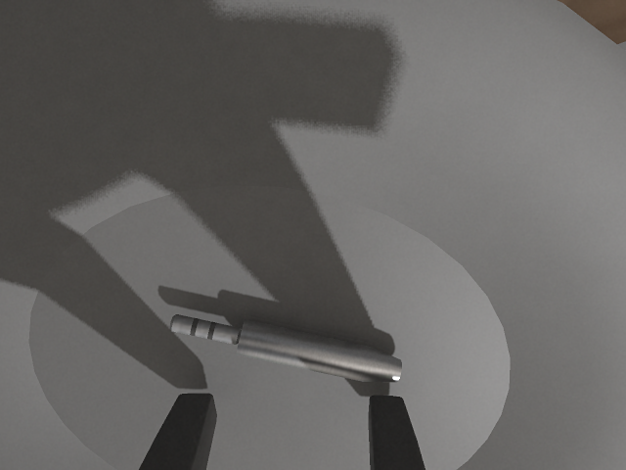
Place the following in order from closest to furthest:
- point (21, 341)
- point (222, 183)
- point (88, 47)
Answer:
point (88, 47) → point (222, 183) → point (21, 341)

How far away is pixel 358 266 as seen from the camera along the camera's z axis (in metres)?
0.10

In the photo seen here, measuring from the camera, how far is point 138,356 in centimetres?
11.6

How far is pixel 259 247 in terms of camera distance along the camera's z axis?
0.319ft

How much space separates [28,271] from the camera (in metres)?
0.10

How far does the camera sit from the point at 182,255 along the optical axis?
9.9 cm

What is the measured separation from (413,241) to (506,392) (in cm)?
4.8

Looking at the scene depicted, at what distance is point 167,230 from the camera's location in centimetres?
9.7

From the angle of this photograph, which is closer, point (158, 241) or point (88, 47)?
point (88, 47)

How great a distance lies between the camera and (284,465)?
13.5cm

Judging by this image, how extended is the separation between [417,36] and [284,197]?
38 millimetres

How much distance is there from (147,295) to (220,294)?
0.01 meters

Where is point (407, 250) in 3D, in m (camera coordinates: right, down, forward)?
(0.018, 0.003, 0.095)

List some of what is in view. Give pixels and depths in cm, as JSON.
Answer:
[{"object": "plate", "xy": [328, 216], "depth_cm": 9.2}, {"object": "plug", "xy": [296, 349], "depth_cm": 10.2}]

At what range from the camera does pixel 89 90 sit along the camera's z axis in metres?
0.07

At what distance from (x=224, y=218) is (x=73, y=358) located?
0.176ft

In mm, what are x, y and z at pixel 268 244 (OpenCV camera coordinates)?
(-8, 2, 97)
